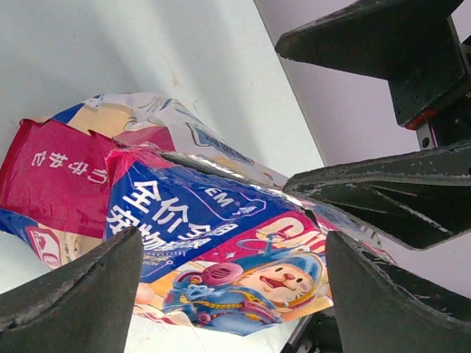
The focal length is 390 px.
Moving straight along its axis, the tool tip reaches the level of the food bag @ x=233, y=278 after 6.6 cm.
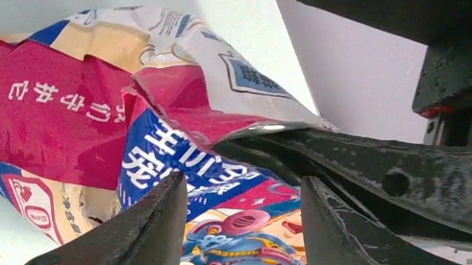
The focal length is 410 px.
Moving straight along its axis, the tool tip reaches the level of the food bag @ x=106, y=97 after 11.6 cm.
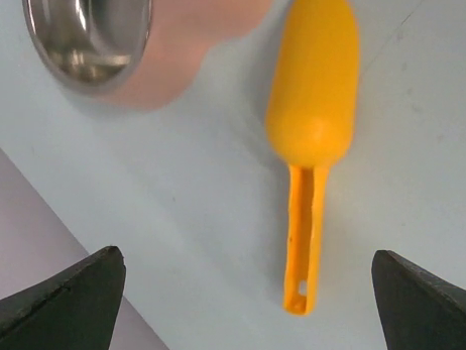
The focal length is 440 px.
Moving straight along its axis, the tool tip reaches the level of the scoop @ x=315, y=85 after 14.9 cm.
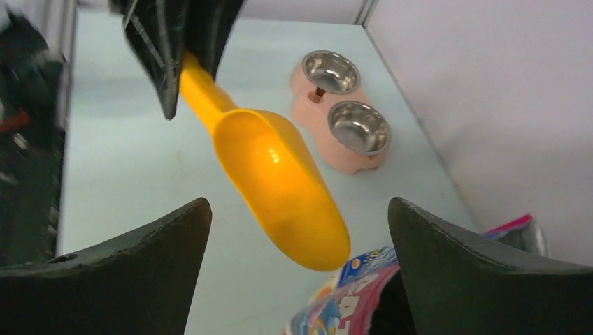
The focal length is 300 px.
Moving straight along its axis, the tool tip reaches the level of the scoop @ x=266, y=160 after 4.7 cm.
